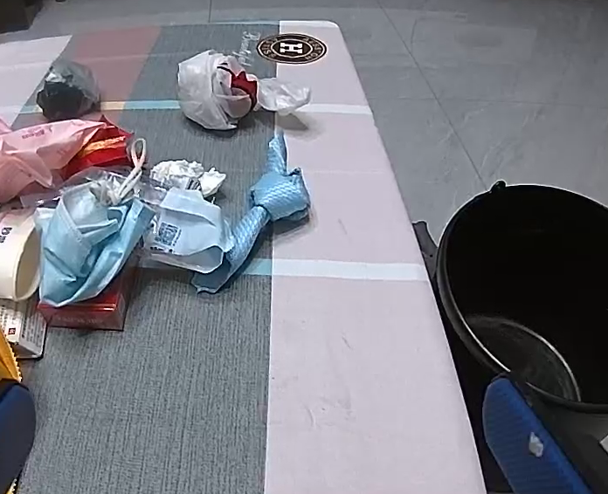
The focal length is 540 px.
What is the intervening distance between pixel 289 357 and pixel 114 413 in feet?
0.375

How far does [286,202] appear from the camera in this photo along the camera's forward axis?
39.0 cm

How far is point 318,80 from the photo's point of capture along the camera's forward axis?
568 millimetres

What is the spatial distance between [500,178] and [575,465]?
45.26 inches

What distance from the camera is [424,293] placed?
1.232 ft

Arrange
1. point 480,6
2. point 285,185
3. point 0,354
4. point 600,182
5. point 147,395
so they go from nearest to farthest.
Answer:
point 0,354
point 147,395
point 285,185
point 600,182
point 480,6

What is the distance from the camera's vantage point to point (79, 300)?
1.064 ft

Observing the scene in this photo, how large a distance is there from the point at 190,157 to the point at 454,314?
265 millimetres

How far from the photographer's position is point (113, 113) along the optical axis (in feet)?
1.684

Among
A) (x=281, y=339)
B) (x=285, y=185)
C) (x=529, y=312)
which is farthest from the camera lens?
(x=529, y=312)

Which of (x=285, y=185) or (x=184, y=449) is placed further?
(x=285, y=185)

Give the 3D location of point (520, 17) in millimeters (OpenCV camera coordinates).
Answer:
(851, -872, 1831)

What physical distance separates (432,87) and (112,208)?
1.247 meters

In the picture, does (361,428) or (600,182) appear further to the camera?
(600,182)

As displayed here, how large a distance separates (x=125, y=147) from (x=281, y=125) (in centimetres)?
16.1

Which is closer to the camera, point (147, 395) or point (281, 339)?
point (147, 395)

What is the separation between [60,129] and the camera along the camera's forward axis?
391 millimetres

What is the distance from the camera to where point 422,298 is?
1.223ft

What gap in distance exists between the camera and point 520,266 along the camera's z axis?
49.6cm

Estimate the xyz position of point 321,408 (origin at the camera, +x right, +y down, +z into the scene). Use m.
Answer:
(0.011, 0.097, 0.312)

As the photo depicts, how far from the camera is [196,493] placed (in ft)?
0.888

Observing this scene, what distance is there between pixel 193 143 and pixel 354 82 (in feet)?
0.649

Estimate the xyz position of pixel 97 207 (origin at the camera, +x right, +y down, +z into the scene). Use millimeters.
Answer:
(-130, -25, 323)
